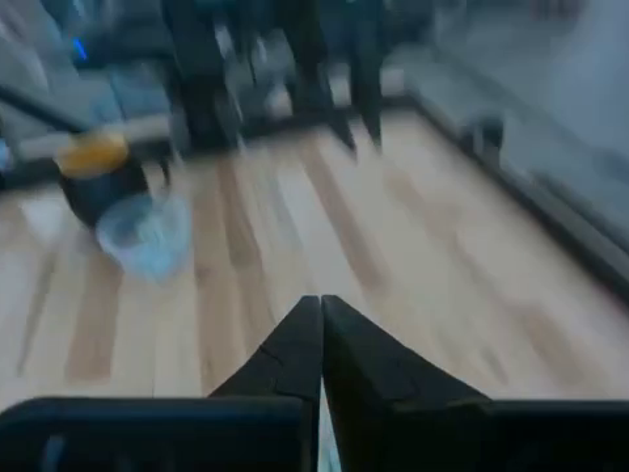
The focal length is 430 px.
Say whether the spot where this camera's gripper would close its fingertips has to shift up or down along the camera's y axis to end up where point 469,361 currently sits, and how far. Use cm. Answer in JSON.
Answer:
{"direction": "down", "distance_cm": 9.2}

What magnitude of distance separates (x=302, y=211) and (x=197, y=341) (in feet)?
0.746

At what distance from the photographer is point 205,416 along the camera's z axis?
1.37 inches

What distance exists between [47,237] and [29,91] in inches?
9.52

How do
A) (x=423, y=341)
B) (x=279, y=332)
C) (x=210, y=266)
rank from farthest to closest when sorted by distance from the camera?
1. (x=210, y=266)
2. (x=423, y=341)
3. (x=279, y=332)

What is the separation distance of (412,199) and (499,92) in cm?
231.4

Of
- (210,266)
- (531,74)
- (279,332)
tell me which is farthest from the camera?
(531,74)

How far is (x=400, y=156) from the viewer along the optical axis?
65.5 centimetres

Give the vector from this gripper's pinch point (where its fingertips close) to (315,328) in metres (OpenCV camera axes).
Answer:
(-0.001, -0.001, -0.025)

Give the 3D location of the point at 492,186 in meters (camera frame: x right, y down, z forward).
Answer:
(0.233, -0.065, 0.583)

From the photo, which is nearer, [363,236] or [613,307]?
[613,307]

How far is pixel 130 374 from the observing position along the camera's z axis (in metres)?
0.394

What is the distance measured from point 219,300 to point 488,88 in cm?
260.1

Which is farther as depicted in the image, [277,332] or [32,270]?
[32,270]

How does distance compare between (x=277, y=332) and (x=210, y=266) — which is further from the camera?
(x=210, y=266)

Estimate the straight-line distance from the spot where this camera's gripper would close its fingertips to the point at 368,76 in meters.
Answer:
0.324

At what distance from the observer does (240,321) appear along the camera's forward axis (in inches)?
17.16

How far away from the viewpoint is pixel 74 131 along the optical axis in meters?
0.646

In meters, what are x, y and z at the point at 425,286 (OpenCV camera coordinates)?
(0.115, 0.053, 0.458)

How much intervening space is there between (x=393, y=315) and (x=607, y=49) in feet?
10.588

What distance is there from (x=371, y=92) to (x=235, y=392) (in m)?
0.374

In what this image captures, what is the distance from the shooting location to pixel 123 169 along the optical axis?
509mm

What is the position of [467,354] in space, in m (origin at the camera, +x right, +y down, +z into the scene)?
(0.136, 0.107, 0.394)

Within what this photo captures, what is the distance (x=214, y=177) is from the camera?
0.648 m

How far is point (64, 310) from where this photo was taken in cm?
45.9

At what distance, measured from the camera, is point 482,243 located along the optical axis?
0.501 m

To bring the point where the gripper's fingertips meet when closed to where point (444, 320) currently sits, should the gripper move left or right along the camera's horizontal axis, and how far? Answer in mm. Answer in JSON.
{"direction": "right", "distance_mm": 124}
